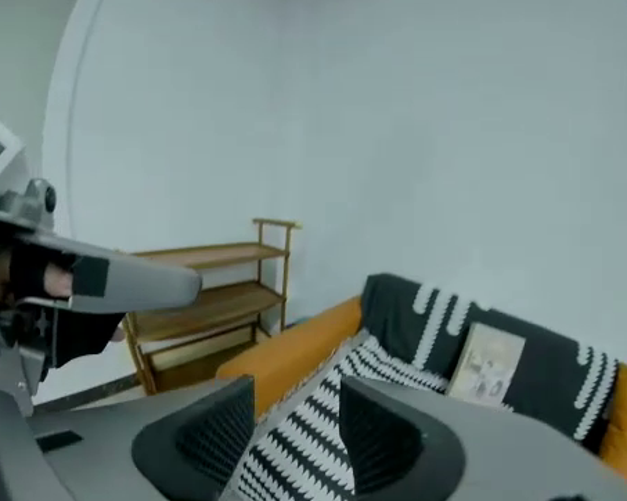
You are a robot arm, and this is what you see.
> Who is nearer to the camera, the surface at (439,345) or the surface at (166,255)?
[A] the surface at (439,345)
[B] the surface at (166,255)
A
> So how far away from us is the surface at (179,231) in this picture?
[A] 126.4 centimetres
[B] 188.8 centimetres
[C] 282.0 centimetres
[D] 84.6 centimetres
D
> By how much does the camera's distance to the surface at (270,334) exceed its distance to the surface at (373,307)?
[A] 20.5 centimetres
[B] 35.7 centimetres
B
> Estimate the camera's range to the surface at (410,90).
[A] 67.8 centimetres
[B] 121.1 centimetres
A
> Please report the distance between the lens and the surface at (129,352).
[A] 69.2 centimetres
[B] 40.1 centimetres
A
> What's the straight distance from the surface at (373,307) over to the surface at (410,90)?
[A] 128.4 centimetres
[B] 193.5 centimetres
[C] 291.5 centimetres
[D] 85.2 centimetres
D
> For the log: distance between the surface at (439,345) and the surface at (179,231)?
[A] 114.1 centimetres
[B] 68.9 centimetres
A
